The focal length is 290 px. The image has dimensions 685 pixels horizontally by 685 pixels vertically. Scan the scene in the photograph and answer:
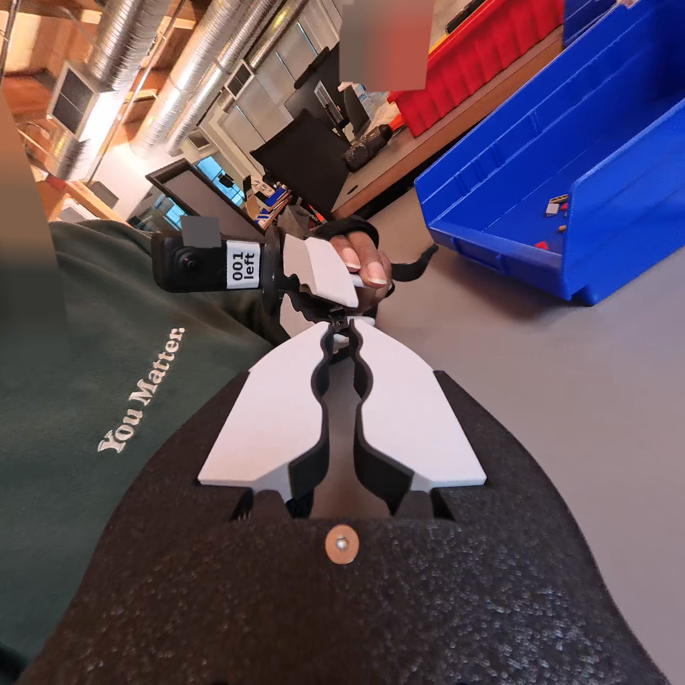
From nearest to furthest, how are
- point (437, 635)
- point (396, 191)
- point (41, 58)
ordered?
point (437, 635), point (396, 191), point (41, 58)

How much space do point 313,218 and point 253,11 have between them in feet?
10.711

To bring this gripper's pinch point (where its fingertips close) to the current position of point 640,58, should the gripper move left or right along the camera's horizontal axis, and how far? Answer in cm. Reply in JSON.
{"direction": "right", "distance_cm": 30.9}

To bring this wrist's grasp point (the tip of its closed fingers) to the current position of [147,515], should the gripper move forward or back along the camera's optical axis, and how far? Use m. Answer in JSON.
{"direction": "back", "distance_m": 0.087}

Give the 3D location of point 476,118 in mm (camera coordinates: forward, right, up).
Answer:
(551, 258, 429)

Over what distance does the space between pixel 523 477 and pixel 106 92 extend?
15.348ft

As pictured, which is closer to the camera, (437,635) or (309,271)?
(437,635)

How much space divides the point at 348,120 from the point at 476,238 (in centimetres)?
304.2

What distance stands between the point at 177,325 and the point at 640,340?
382 mm

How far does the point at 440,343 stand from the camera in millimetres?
280

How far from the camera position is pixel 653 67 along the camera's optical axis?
0.302 metres

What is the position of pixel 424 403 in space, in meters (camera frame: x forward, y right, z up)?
(0.083, 0.024, -0.018)

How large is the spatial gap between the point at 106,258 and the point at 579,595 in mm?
416

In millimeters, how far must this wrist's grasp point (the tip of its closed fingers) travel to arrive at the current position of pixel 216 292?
313

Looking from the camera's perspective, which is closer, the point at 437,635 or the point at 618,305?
the point at 437,635

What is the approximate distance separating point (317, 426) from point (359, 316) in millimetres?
148

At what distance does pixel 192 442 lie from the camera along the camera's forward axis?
7.2cm

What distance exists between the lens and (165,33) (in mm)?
3428

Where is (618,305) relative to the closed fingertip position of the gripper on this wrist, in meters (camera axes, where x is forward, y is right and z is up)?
(0.054, 0.191, 0.017)

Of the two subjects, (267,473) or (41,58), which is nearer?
(267,473)

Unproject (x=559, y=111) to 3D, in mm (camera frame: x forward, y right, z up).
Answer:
(312, 236, 251)

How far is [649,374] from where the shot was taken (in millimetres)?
162

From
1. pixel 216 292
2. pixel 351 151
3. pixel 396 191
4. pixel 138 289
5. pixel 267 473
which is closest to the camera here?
pixel 267 473

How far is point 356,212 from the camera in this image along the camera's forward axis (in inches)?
29.46

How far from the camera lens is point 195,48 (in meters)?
4.102

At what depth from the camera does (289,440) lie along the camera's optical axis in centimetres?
7.2

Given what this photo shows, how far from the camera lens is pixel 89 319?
0.850ft
